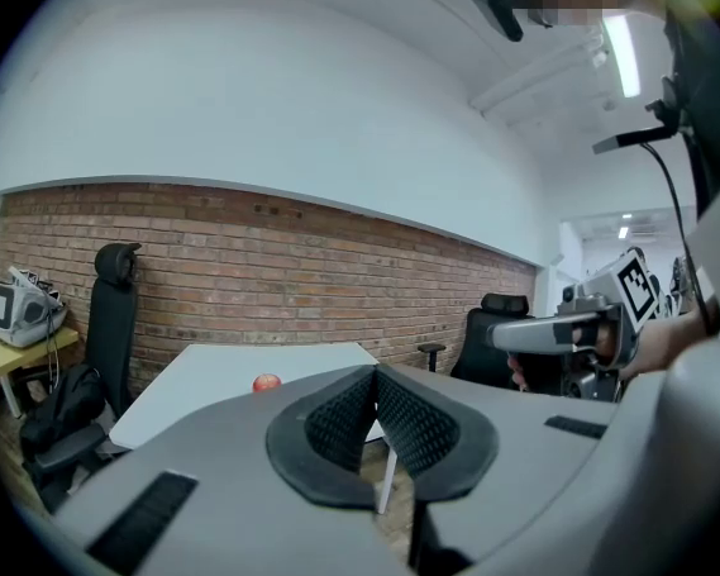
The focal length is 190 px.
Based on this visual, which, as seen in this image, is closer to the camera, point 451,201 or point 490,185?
point 451,201

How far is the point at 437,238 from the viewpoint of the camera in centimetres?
117.5

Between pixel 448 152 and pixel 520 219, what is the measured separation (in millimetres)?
1165

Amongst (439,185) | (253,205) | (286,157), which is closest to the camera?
(286,157)

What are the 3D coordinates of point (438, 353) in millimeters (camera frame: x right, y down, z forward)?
(554, 478, 1266)

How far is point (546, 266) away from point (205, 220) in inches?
132.69

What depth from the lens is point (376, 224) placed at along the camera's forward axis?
98.5 centimetres

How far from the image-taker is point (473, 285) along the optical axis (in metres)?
1.383

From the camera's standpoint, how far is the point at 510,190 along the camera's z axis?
54.28 inches

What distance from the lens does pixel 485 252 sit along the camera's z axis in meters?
1.428

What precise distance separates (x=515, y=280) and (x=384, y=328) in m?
1.754

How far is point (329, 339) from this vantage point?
0.933 m

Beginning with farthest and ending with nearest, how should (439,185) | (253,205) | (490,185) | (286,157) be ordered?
(490,185) → (439,185) → (253,205) → (286,157)

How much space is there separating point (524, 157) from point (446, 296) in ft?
7.295

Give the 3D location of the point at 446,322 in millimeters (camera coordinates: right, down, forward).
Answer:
(609, 249, 1272)

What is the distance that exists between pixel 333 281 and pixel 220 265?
50.4 cm

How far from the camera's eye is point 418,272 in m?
1.127

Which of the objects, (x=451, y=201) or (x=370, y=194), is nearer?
(x=370, y=194)

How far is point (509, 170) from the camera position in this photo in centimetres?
137.1

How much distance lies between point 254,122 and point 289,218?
442 millimetres

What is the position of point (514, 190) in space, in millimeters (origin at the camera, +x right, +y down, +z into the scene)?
(1522, -966, 1415)

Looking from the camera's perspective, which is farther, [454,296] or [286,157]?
[454,296]

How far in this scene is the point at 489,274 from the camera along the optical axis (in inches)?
57.99
